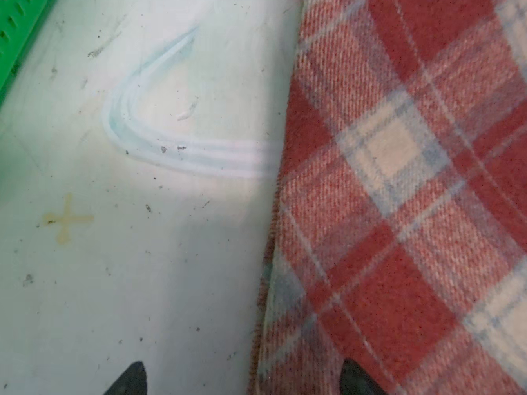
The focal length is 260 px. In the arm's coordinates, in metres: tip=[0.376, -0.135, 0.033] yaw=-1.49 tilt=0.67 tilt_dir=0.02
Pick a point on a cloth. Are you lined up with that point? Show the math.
Cloth: pixel (448, 254)
Going straight down, the gripper lands at: (236, 352)
Error right in the image ≈ 0.091 m
Error up in the image ≈ 0.040 m
Image right, in the arm's axes = (cos(yaw), sin(yaw)) = (cos(-1.49), sin(-1.49)) = (0.081, -0.997)
Image up, in the arm's axes = (-sin(yaw), cos(yaw)) = (0.997, 0.081)
Move = error right · image right + error up · image up = 0.091 · (0.081, -0.997) + 0.040 · (0.997, 0.081) = (0.047, -0.087) m
Target = tip + move = (0.376, -0.135) + (0.047, -0.087) = (0.423, -0.222) m
Length of the move = √(0.047² + (-0.087)²) = 0.099 m
Lined up (within 0.02 m)? 0.099 ≥ 0.02, so no
